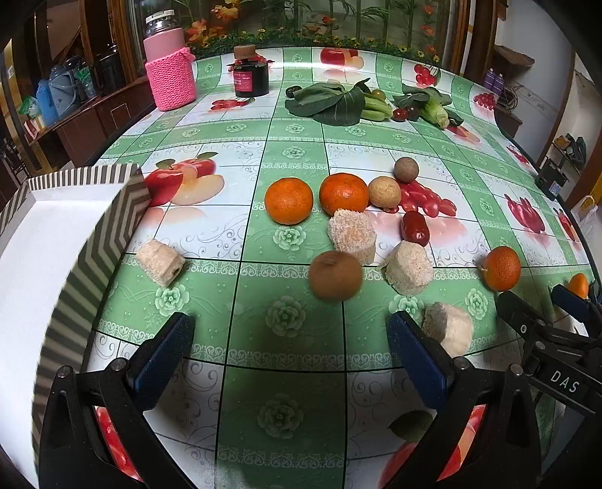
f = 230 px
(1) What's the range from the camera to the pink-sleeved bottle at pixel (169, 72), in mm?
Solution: That's 246mm.
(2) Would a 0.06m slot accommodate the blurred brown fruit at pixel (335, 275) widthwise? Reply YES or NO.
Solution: YES
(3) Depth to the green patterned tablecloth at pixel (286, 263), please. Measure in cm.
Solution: It's 13.3cm away.
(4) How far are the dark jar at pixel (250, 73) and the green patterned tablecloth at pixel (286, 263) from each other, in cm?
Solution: My estimate is 31.0cm.
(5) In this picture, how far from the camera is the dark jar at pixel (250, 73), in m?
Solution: Around 0.275m.
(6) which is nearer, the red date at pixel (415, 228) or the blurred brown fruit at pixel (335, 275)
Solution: The blurred brown fruit is the nearer one.
